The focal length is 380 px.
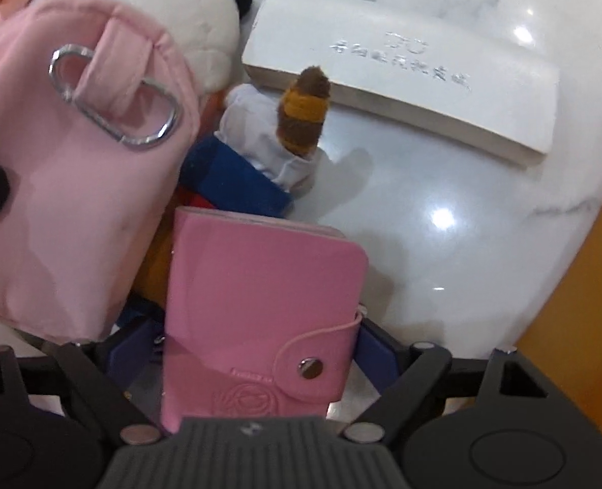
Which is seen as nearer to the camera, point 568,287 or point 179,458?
point 179,458

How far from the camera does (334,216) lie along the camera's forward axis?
15.0 centimetres

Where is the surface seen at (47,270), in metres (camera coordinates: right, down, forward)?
(-0.081, 0.009, 0.103)

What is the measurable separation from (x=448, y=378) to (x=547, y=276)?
0.320 ft

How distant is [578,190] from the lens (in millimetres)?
139

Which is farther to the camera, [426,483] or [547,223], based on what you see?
[547,223]

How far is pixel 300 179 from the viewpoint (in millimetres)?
146

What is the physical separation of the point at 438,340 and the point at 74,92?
6.32 inches

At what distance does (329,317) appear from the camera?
110mm

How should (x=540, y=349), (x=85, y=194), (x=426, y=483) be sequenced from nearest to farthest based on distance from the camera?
(x=426, y=483) → (x=85, y=194) → (x=540, y=349)

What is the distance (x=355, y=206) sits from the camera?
15.0 cm

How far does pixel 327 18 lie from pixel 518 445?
0.550 feet

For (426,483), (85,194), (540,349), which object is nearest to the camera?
(426,483)

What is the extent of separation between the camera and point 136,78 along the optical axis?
0.335 ft

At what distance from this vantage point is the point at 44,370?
0.228 feet

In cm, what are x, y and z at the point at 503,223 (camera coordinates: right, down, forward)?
(8.5, -0.8, 14.3)

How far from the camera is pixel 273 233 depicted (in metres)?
0.107

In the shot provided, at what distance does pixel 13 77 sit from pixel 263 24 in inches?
4.27

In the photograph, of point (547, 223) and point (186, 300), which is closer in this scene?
point (186, 300)

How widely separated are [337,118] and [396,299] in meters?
0.077

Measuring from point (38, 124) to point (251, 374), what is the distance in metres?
0.102

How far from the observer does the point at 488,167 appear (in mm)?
144

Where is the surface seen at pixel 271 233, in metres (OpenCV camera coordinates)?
(-0.008, -0.003, 0.107)
